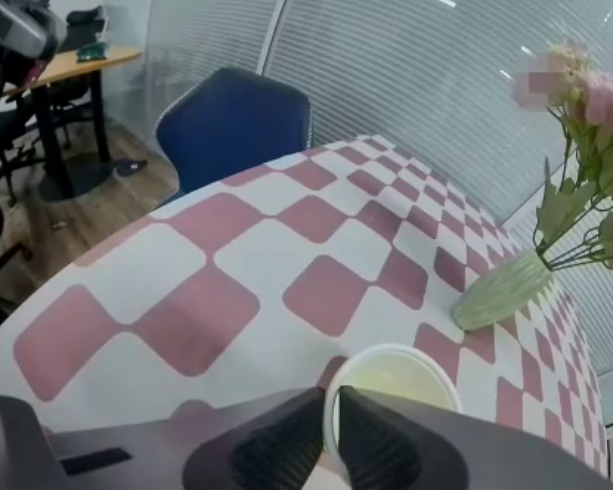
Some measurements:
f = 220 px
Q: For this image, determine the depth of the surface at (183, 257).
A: The camera is 19.5 cm from the surface at (183, 257).
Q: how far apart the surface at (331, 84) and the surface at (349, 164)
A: Just about 52.7 cm.
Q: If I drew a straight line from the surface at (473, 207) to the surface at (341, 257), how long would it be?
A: Roughly 60.5 cm.
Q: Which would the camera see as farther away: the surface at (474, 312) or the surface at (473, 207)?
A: The surface at (473, 207), it's more distant.
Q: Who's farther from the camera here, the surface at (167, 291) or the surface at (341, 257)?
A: The more distant is the surface at (341, 257).
